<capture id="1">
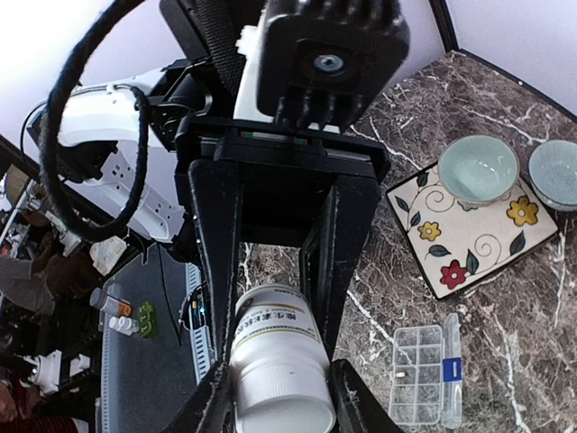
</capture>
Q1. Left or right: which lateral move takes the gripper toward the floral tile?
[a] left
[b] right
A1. [b]

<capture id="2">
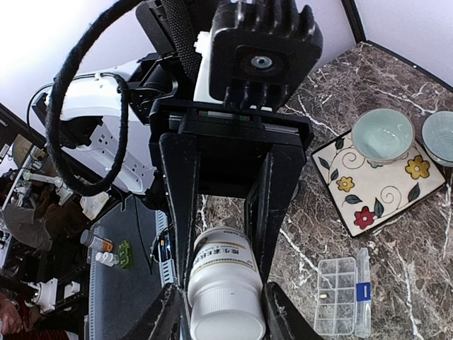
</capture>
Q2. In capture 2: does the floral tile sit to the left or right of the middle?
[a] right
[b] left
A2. [a]

